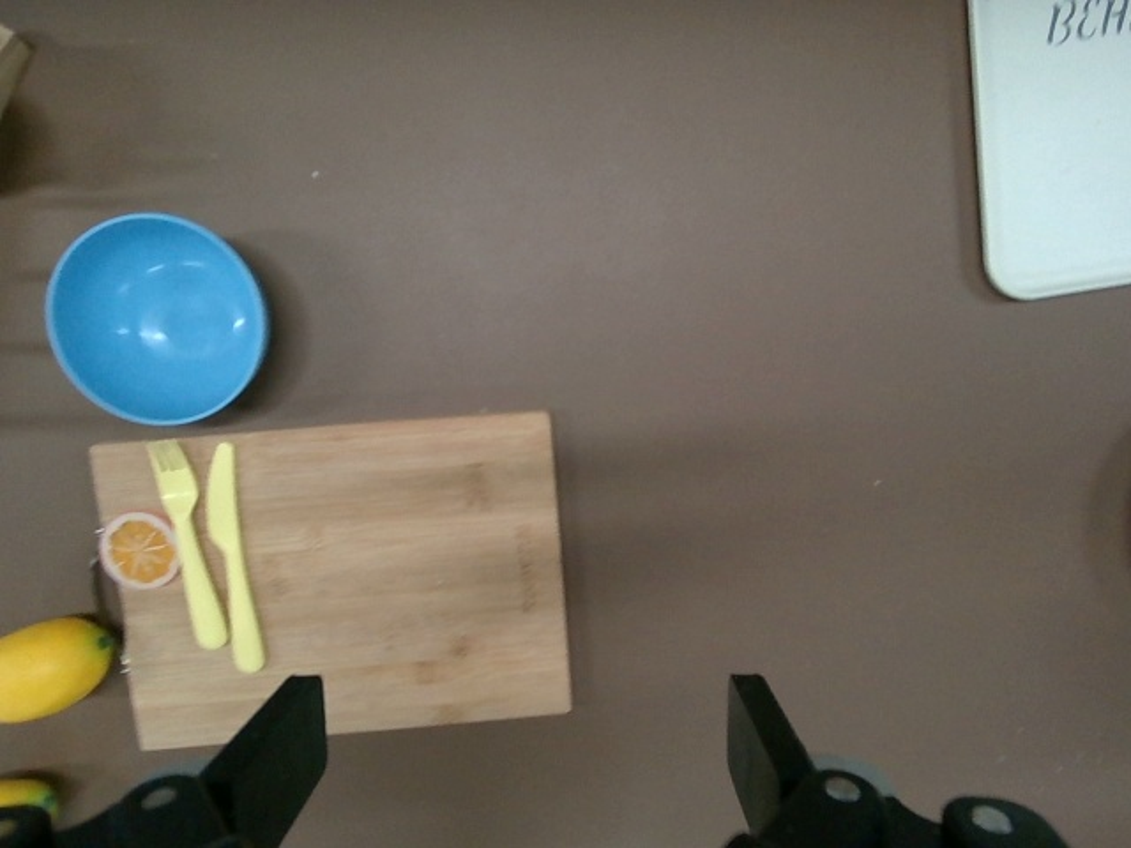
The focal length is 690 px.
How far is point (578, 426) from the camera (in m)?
0.518
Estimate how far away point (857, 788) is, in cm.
10.2
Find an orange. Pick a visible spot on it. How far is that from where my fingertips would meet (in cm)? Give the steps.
Where the fingertips would meet: at (528, 690), depth ≈ 16.4 cm
Orange: at (138, 543), depth ≈ 49.0 cm
Ahead = object depth - fingertip depth = 49.0 - 16.4 = 32.6 cm
Right of the fingertips ≈ -30.2 cm
Down from the fingertips ≈ 1.8 cm
Total distance = √(ahead² + right² + down²) = √(32.6² + (-30.2)² + 1.8²) = 44.5 cm
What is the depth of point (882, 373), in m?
0.527
